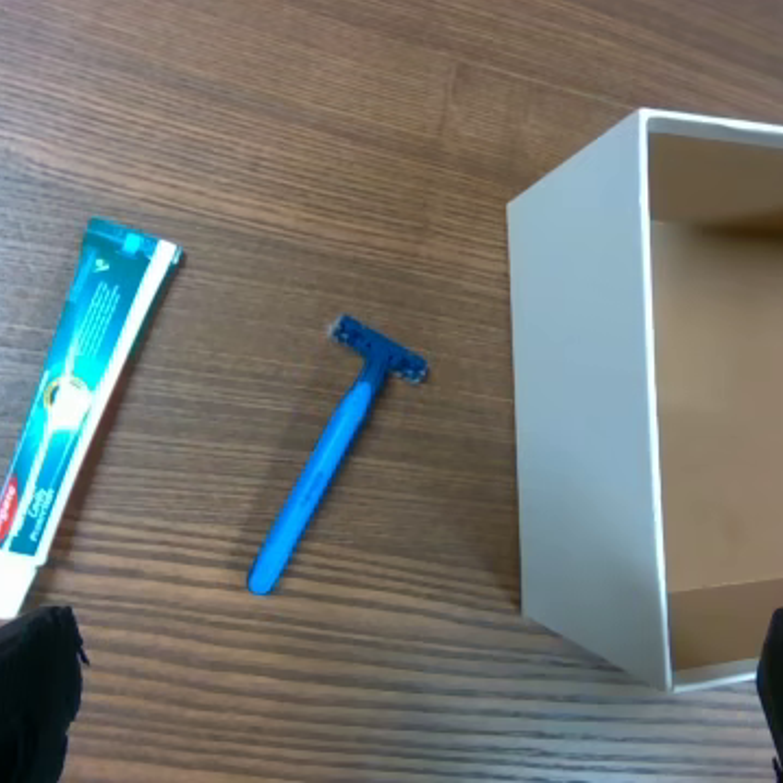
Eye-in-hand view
Right now, the toothpaste tube is 21.3 cm from the gripper tips.
